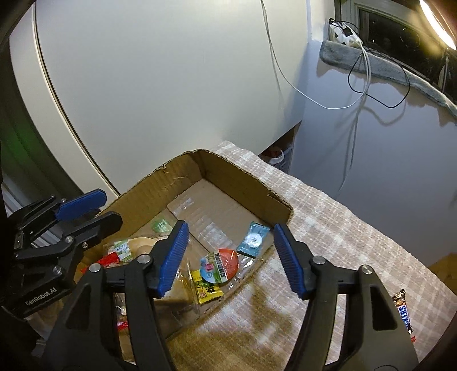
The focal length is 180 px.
For a 1 centimetre opening, is the blue packet narrow enough? Answer yes or no. No
Looking at this photo, is the box near (199,188) or the blue packet farther from where the picture was taken? box
